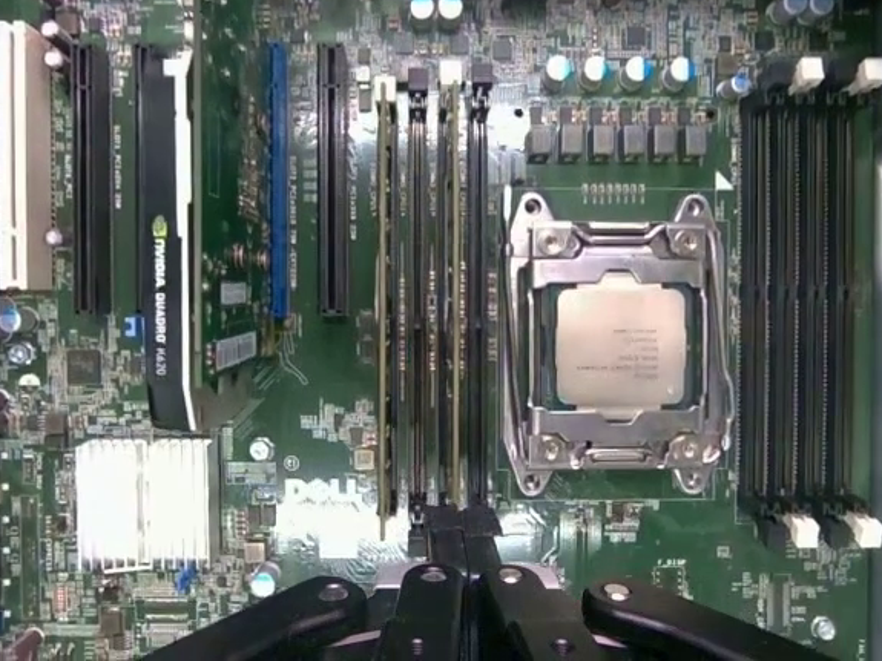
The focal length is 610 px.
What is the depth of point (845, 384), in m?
0.206
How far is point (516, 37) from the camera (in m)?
0.207
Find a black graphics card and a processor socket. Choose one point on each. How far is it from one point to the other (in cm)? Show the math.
Black graphics card: at (164, 232), depth: about 13.8 cm
Processor socket: at (618, 347), depth: about 20.2 cm
Offset across the image: about 12.8 cm
Depth offset = 20.2 - 13.8 = 6.4 cm
Distance = sqrt(offset across the image^2 + depth offset^2) = sqrt(12.8^2 + 6.4^2) = 14.3 cm
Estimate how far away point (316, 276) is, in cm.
20.8
